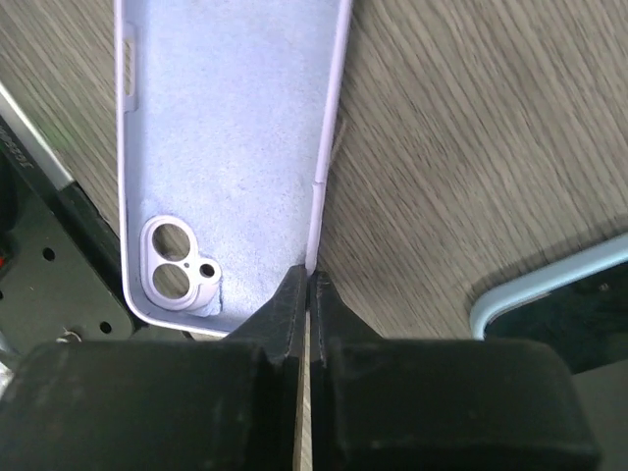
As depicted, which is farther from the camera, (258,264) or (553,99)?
(258,264)

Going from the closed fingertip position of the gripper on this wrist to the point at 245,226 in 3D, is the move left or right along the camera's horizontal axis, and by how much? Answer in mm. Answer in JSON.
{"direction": "left", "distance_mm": 24}

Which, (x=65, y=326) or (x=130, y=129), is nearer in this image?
(x=130, y=129)

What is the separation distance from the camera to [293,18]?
0.124m

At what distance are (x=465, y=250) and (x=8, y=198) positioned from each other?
0.182 m

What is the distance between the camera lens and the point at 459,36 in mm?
119

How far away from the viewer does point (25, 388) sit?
0.032 m

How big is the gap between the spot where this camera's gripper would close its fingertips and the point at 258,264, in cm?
2.1

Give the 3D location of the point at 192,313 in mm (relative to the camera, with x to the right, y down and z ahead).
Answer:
(-52, 33, 163)

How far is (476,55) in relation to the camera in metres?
0.120

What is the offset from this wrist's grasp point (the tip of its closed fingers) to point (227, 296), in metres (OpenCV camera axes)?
(-0.034, 0.007, 0.009)

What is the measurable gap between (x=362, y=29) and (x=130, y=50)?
8.3 cm

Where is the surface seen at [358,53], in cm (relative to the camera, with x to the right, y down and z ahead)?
(1.4, -6.0, 12.6)

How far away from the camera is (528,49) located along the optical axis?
4.59 inches

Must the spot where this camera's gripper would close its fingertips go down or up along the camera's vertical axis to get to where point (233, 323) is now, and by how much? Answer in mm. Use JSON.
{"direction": "down", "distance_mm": 19}

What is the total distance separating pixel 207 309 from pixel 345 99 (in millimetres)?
100

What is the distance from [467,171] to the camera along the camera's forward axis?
0.427 feet

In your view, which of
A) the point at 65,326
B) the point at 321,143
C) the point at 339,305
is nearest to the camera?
the point at 339,305

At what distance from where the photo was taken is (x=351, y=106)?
131mm

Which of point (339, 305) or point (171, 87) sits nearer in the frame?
point (339, 305)

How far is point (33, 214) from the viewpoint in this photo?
0.160 meters

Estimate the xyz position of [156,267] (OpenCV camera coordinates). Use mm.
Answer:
(-67, 14, 160)

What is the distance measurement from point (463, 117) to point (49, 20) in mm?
155

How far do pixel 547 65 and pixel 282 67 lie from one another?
0.274 ft

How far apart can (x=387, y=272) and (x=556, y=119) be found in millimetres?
75

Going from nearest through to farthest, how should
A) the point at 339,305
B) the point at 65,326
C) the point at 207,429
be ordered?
the point at 207,429 → the point at 339,305 → the point at 65,326

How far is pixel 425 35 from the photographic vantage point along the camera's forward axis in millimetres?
121
